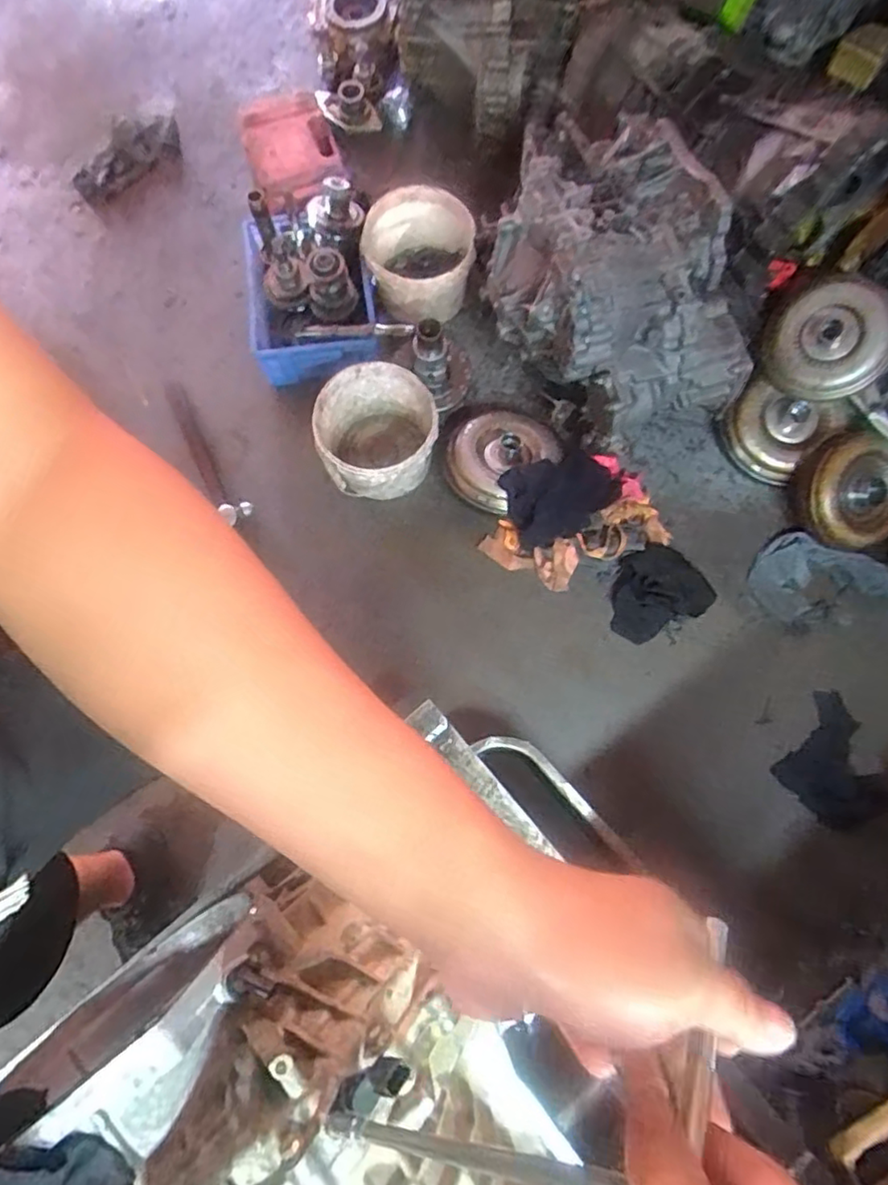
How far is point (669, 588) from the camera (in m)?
1.234
